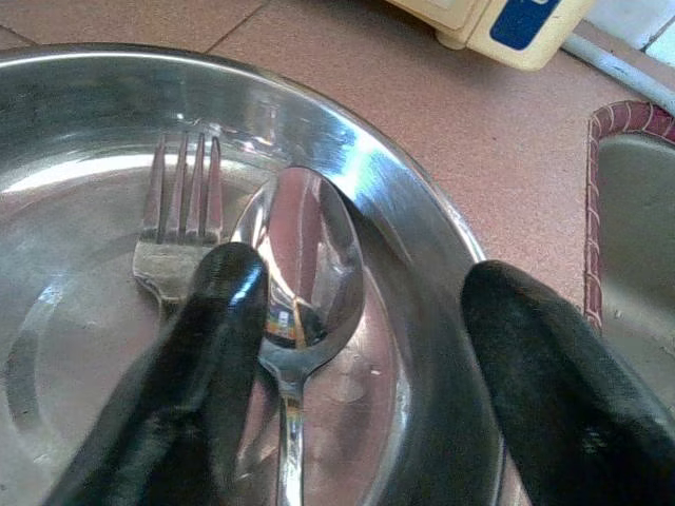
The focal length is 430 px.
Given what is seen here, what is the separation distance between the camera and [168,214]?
125 mm

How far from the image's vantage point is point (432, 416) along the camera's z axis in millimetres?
114

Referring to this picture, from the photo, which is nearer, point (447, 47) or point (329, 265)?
point (329, 265)

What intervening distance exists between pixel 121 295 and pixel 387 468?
8.4cm

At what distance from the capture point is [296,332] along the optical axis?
11.8 centimetres

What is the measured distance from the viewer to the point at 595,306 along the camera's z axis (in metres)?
0.17

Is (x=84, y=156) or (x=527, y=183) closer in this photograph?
(x=84, y=156)

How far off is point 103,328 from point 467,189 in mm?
147

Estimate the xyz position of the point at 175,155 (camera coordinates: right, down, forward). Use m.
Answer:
(-0.051, -0.031, 0.135)

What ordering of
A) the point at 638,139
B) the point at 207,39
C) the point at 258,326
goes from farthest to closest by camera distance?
the point at 638,139, the point at 207,39, the point at 258,326

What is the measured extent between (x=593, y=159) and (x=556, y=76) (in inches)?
2.68

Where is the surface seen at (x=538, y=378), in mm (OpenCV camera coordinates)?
(33, 21, 70)

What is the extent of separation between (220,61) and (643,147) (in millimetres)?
275

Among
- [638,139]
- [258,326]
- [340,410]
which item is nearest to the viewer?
[258,326]

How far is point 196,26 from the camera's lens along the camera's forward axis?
18.7 centimetres

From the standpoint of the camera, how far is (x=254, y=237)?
0.13 metres

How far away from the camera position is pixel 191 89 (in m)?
0.13

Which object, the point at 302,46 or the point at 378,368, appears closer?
the point at 378,368

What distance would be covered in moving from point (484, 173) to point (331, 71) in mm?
85

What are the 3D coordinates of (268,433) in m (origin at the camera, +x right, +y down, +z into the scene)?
(-0.017, 0.046, 0.107)

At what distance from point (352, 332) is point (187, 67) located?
0.303 ft

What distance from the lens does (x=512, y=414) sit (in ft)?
0.25

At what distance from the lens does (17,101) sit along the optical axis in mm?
110
